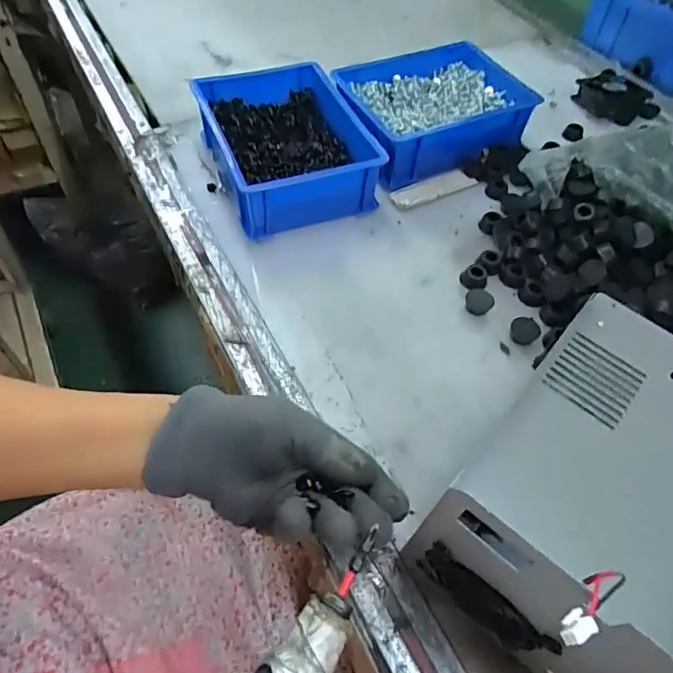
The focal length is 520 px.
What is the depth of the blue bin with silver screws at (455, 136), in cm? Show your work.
Endpoints: (383, 167), (543, 100)
Physical size ≈ 19.9 cm
Size in pixels = sqrt((543 - 383)^2 + (167 - 100)^2) = 173 px
Depth = focal length * physical size / size in pixels = 520 * 19.9 / 173 = 59.8 cm
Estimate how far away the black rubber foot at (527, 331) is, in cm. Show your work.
Endpoints: (509, 331), (541, 331)
Physical size ≈ 2.7 cm
Size in pixels = 541 - 509 = 32 px
Depth = focal length * physical size / size in pixels = 520 * 2.7 / 32 = 43.9 cm
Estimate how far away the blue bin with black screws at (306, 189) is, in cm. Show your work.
Endpoints: (218, 176), (375, 137)
Physical size ≈ 17.2 cm
Size in pixels = sqrt((375 - 218)^2 + (176 - 137)^2) = 162 px
Depth = focal length * physical size / size in pixels = 520 * 17.2 / 162 = 55.2 cm
